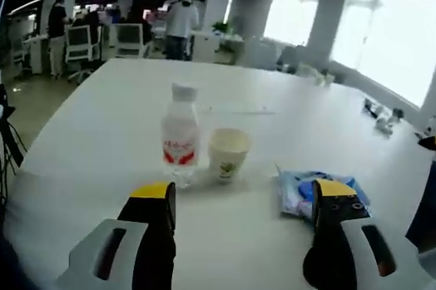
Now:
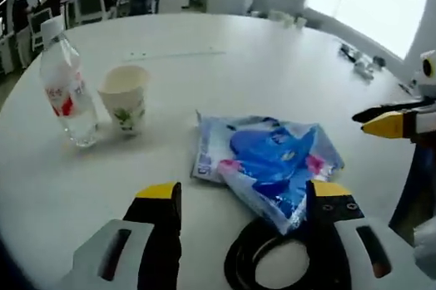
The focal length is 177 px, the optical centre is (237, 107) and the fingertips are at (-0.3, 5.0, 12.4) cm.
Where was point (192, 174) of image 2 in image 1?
[280, 210]
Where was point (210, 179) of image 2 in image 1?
[292, 213]
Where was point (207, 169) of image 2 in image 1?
[290, 206]
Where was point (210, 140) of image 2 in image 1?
[288, 187]
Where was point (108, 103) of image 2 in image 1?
[216, 157]
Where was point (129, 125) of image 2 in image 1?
[228, 175]
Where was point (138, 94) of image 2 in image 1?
[246, 154]
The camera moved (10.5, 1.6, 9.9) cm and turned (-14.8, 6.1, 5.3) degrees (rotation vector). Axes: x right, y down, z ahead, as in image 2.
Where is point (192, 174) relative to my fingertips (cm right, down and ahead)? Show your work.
Same point in image 1: (280, 210)
Lens distortion: too large to triangulate
Estimated depth ~ 18.3 cm
Right of the camera ~ -5.0 cm
Down from the camera ~ 7.4 cm
From the fingertips = (right, down, depth) - fingertips = (-5.0, 7.4, 18.3) - (-0.3, 5.0, 12.4) = (-4.7, 2.4, 5.9) cm
Between the fingers? no
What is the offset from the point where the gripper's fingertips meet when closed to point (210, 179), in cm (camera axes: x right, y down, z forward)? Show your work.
Same point in image 1: (292, 213)
Lens distortion: too large to triangulate
Estimated depth ~ 18.4 cm
Right of the camera ~ -3.0 cm
Down from the camera ~ 8.0 cm
From the fingertips = (right, down, depth) - fingertips = (-3.0, 8.0, 18.4) - (-0.3, 5.0, 12.4) = (-2.7, 3.0, 6.0) cm
Between the fingers? no
